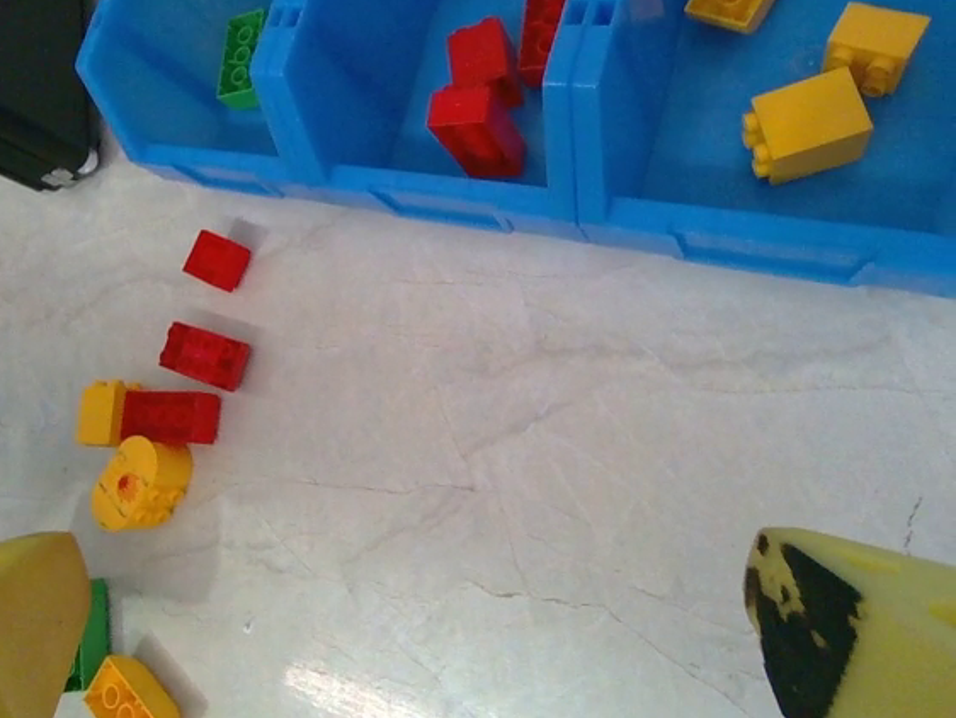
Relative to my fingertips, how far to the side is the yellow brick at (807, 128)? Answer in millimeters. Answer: Close to 171mm to the right.
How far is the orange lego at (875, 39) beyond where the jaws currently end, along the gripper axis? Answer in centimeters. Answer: 24cm or so.
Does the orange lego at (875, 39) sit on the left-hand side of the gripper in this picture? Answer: no
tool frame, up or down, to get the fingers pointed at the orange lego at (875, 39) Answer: Shift up.
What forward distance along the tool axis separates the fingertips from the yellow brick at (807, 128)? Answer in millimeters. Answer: Looks like 224mm.
